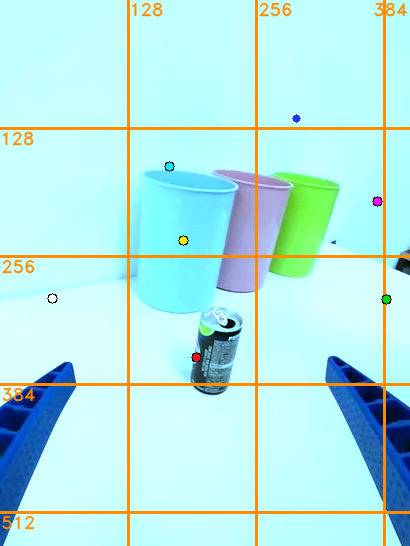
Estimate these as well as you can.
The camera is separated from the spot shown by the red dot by 42 centimetres.
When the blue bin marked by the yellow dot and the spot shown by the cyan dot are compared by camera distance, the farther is the spot shown by the cyan dot.
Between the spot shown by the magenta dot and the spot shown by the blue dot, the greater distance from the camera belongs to the spot shown by the magenta dot.
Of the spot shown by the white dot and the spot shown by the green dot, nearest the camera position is the spot shown by the white dot.
